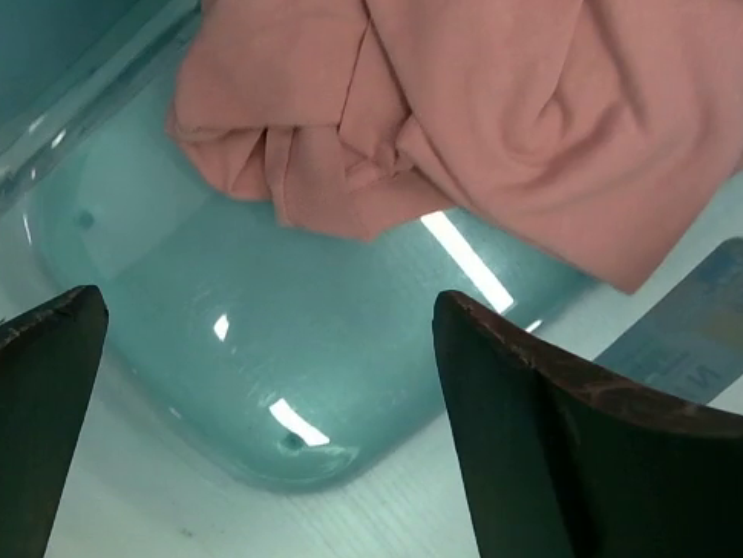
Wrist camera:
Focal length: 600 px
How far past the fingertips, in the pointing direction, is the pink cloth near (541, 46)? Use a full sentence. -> The approach depth from the fingertips to the pink cloth near (541, 46) is about 89 mm.
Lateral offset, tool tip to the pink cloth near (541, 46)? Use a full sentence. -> Laterally, the pink cloth near (541, 46) lies away from the gripper tips by 87 mm to the right.
